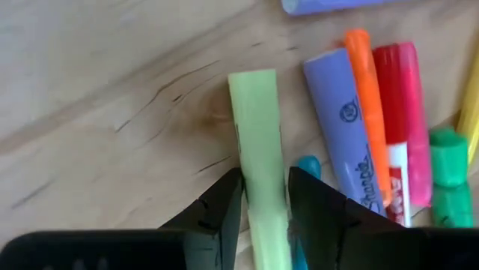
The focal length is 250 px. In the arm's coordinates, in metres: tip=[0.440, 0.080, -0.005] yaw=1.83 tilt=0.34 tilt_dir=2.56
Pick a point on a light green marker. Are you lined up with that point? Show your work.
Light green marker: pixel (255, 128)
Going straight down, the gripper lands at: (267, 177)
Gap right in the picture ≈ -0.008 m
Gap up in the picture ≈ 0.023 m
Picture right, in the arm's axes = (cos(yaw), sin(yaw)) = (cos(1.83), sin(1.83)) = (-0.256, 0.967)
Picture up, in the arm's axes = (-sin(yaw), cos(yaw)) = (-0.967, -0.256)
Move = gap right × picture right + gap up × picture up = -0.008 × (-0.256, 0.967) + 0.023 × (-0.967, -0.256) = (-0.020, -0.014) m
New position = tip + move = (0.440, 0.080) + (-0.020, -0.014) = (0.420, 0.066) m
Length of the move = √((-0.020)² + (-0.014)²) = 0.024 m
Lined up (within 0.02 m)? 0.024 ≥ 0.02, so no
